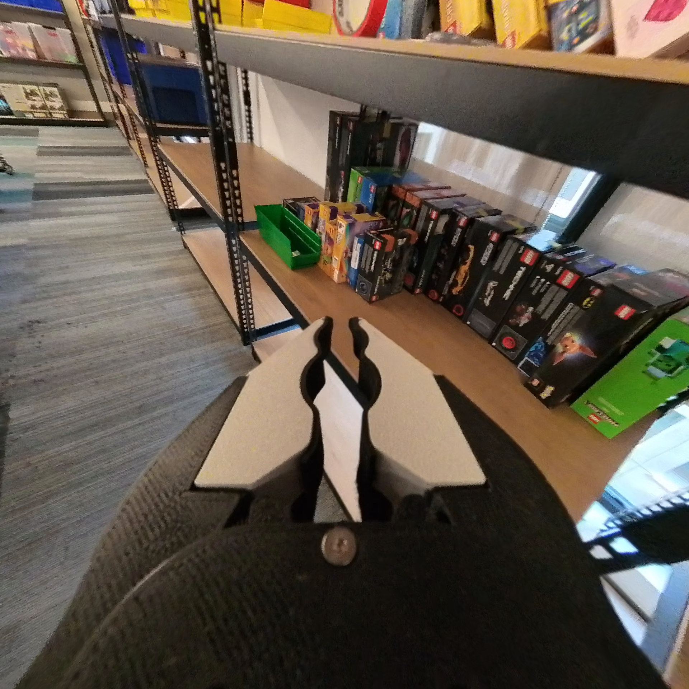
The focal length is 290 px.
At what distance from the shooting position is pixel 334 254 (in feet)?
2.844

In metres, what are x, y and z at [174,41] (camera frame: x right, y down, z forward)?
(-0.545, -0.970, 0.925)

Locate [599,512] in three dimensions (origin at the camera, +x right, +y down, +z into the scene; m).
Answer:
(0.833, 0.551, 0.945)

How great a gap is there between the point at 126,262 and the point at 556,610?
252.9cm

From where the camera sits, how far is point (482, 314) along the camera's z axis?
0.781 metres

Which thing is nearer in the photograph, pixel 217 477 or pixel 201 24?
pixel 217 477

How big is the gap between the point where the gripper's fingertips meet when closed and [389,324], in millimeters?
656

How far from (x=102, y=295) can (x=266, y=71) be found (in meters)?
1.735

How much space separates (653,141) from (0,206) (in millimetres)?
3738

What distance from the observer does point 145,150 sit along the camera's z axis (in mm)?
3375

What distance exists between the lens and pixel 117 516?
5.8 cm

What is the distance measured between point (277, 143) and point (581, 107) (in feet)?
6.717

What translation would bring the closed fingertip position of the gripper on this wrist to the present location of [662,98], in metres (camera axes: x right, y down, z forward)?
(0.204, -0.144, 0.031)

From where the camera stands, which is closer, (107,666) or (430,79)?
(107,666)

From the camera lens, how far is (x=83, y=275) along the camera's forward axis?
5.948ft

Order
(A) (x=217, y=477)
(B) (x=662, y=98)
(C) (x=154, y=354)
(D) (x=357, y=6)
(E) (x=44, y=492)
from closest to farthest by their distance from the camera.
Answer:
(A) (x=217, y=477) → (B) (x=662, y=98) → (D) (x=357, y=6) → (E) (x=44, y=492) → (C) (x=154, y=354)

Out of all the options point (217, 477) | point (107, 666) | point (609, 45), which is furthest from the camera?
point (609, 45)

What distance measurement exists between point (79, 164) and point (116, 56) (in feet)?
3.810

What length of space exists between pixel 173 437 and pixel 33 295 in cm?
133.7

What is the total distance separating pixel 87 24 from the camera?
3599 millimetres

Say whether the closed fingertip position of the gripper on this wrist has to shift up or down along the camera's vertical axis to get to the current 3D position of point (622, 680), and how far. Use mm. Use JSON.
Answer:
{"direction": "down", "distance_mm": 59}

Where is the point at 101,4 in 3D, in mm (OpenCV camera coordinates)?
(-1729, -2415, 2056)

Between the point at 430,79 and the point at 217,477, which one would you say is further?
the point at 430,79

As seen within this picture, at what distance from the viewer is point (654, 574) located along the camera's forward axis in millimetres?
517

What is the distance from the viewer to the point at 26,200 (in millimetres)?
2422

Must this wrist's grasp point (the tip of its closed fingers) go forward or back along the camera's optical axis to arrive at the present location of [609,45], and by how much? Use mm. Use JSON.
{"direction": "forward", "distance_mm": 131}

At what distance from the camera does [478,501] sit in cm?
6.1
